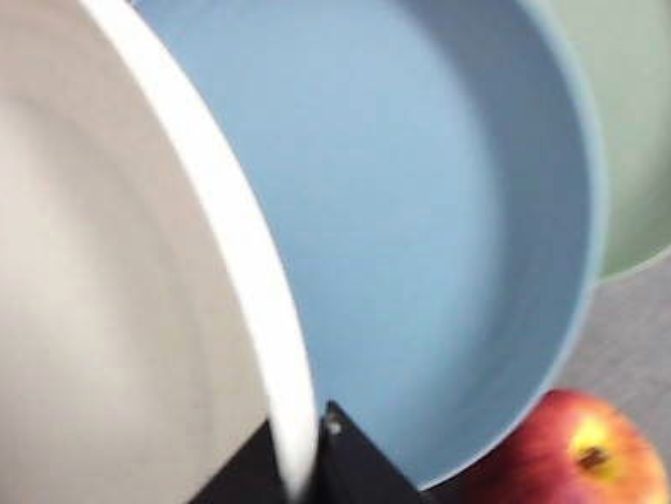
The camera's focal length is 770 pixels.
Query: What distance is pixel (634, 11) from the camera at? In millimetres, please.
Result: The camera is 358 mm from pixel (634, 11).
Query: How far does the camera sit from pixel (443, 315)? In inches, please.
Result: 10.4 in, roughly.
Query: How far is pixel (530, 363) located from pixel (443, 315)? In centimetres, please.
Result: That's roughly 3.6 cm.
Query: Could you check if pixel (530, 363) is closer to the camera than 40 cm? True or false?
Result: true
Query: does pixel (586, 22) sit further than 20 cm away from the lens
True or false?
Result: true
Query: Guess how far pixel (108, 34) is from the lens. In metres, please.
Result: Maybe 0.103 m.
